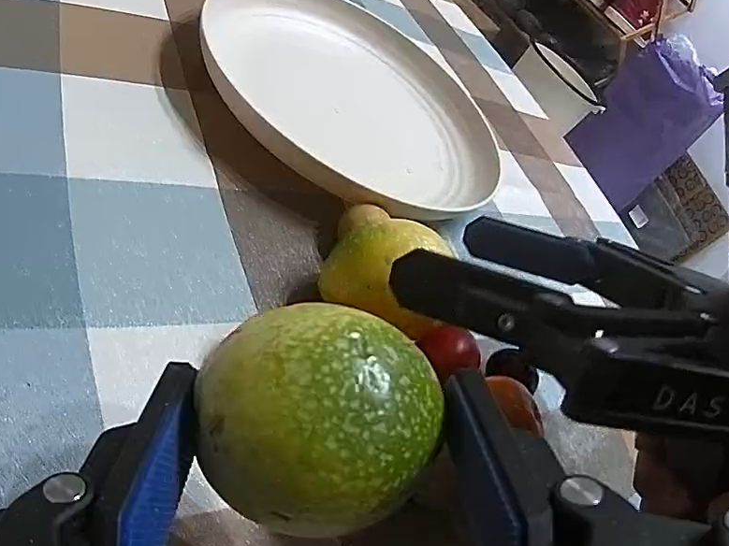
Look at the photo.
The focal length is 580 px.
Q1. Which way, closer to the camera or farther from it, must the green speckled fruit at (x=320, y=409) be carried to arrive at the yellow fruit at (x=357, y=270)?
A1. farther

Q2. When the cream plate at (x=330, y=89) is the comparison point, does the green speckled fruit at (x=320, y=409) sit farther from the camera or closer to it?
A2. closer

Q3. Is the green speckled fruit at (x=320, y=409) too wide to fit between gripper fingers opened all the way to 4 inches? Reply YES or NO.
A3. NO

